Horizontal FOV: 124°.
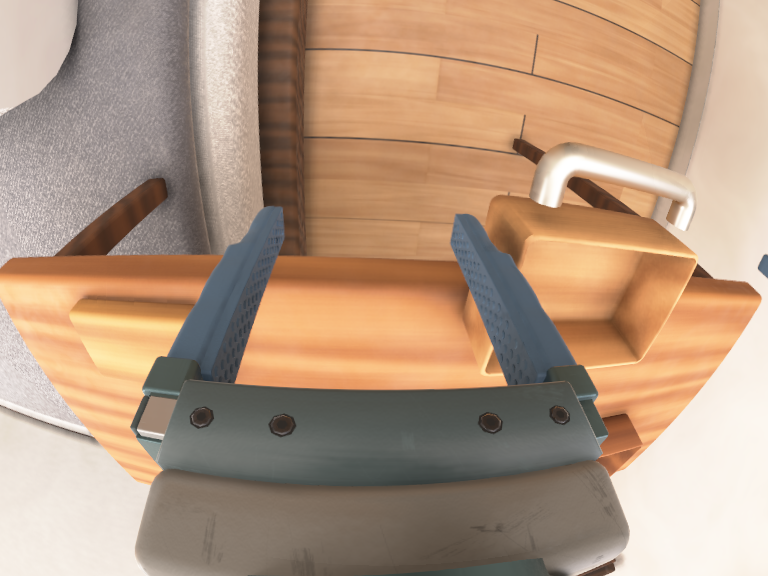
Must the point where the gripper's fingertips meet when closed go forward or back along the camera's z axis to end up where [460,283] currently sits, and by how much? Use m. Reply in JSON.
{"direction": "forward", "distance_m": 0.057}

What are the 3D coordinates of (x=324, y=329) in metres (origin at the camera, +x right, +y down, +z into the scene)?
(-0.039, 0.027, 0.229)

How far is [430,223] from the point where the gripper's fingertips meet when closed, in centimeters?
90.7

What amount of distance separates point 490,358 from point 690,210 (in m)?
0.150

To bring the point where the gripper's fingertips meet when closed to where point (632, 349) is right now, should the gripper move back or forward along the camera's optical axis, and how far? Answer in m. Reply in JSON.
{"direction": "forward", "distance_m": 0.043}

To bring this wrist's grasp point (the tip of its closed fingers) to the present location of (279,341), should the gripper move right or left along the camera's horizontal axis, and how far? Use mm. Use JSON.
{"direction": "left", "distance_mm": 65}

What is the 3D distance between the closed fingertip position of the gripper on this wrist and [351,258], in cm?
7.4

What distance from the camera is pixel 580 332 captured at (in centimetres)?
22.3

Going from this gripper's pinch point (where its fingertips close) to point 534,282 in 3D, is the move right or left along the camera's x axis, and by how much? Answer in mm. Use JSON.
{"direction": "right", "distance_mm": 104}

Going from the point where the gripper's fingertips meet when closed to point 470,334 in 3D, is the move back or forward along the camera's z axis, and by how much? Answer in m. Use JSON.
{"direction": "forward", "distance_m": 0.042}

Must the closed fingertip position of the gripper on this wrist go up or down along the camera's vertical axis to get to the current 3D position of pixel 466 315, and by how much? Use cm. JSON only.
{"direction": "down", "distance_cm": 4.7}

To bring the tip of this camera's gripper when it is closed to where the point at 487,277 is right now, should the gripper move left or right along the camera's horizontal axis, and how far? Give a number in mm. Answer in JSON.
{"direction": "right", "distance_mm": 44}

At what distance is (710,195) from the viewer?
758 millimetres

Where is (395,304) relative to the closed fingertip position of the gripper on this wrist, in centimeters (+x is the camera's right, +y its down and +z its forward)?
(1.4, 4.0, 5.5)

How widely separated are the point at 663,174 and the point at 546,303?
117 mm

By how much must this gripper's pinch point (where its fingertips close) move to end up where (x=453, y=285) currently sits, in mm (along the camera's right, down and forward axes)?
(51, 29, 55)

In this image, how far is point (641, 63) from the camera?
2.396ft

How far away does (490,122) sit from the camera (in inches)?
34.17

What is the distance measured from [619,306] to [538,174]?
0.508ft

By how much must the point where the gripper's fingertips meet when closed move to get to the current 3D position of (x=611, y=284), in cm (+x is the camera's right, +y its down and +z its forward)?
(17.1, 2.8, 5.3)
